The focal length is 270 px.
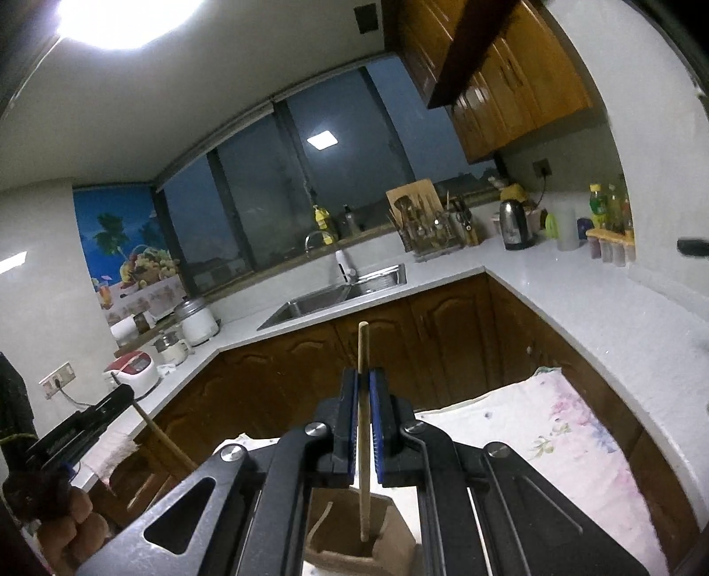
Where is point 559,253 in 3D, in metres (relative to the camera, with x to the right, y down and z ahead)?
(0.773, -0.192, 0.834)

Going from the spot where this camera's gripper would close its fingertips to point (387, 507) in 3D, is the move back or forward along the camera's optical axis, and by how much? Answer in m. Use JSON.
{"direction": "forward", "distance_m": 0.084}

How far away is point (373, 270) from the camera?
1686 millimetres

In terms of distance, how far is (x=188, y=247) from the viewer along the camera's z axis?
1.995m

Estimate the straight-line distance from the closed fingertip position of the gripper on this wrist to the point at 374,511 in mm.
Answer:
190

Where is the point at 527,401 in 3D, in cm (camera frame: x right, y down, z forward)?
(30.0, 17.4, 39.8)

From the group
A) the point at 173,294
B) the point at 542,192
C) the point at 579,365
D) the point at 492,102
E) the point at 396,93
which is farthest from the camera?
the point at 173,294

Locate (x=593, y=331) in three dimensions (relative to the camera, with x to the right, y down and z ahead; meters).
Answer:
(0.480, 0.057, 0.404)

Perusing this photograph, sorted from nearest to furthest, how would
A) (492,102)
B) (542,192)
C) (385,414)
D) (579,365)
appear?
(385,414) → (579,365) → (492,102) → (542,192)

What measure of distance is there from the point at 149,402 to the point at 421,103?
2.374 metres

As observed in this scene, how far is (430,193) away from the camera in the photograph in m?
1.467

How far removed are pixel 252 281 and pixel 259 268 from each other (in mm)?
171

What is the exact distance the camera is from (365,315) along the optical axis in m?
1.215

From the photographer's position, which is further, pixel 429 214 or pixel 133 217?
pixel 133 217

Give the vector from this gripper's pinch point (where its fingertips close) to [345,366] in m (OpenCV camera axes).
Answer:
(-0.068, 0.270, 1.180)

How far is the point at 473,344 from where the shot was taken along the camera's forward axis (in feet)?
3.970

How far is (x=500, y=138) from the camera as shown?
3.022 feet

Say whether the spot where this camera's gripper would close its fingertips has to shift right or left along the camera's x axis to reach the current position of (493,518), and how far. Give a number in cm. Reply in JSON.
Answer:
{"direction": "right", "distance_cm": 3.3}

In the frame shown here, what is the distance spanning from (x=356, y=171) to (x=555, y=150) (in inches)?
49.12

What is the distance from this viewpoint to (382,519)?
0.208 metres

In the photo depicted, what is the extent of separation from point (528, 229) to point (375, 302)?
776mm

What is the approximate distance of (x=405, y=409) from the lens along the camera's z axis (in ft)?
0.301

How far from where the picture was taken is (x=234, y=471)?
59 millimetres

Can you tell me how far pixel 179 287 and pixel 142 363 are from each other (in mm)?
1116

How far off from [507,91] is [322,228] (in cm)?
128.6

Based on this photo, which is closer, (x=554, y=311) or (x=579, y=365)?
(x=579, y=365)

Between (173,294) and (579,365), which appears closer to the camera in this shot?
(579,365)
